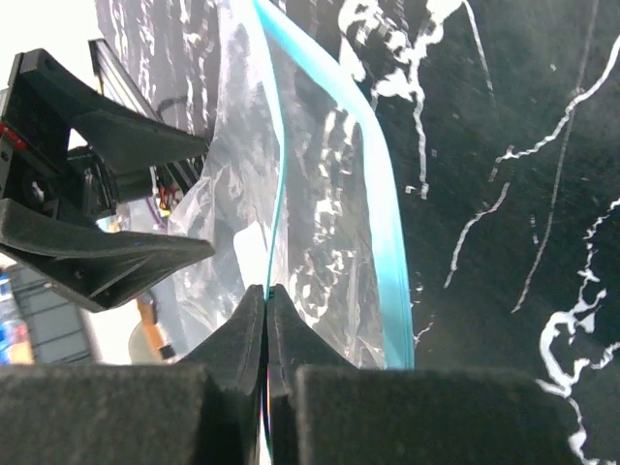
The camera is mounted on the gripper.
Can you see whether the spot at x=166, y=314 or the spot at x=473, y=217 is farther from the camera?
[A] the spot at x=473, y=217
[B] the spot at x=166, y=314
B
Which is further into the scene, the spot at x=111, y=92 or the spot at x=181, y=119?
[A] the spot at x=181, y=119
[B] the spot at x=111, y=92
B
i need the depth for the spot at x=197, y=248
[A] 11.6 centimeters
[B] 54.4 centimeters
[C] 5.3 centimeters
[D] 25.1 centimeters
D
